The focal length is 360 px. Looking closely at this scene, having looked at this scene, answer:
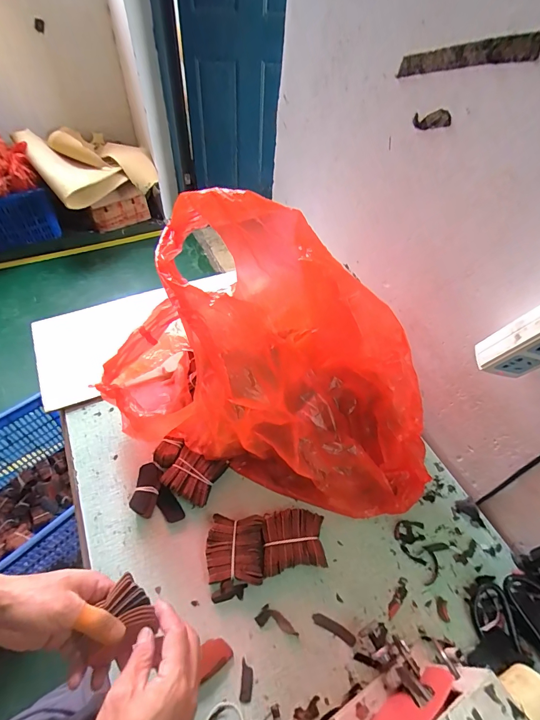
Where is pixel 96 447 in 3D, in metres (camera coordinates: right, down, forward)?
(-0.272, 0.138, 0.558)

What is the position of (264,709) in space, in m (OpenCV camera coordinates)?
(-0.007, 0.383, 0.390)

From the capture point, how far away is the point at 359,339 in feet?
1.483

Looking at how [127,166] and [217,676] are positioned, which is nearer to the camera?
[217,676]

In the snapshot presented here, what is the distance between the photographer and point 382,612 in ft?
1.503

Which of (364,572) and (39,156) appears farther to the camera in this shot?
(39,156)

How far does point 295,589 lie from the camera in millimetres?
466

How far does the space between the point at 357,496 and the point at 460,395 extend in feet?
0.706

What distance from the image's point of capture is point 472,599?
46.9 cm

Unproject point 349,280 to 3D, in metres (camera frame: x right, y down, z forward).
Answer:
(0.096, -0.097, 0.432)

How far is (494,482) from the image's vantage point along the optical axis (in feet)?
1.712

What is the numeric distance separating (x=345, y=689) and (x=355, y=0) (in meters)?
0.847

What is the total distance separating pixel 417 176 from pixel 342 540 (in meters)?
0.512

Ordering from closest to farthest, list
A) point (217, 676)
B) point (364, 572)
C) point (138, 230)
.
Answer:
point (217, 676), point (364, 572), point (138, 230)

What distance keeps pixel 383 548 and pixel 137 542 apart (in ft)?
1.122

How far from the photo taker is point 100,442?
0.564 meters

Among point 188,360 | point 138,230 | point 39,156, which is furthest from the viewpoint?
point 138,230

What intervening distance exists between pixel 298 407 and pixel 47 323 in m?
0.529

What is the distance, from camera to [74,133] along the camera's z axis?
5.488 ft

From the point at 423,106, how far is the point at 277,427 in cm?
42.4

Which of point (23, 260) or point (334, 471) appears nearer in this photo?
point (334, 471)

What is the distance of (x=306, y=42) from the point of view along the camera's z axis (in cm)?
56.9

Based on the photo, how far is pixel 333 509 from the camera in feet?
1.716
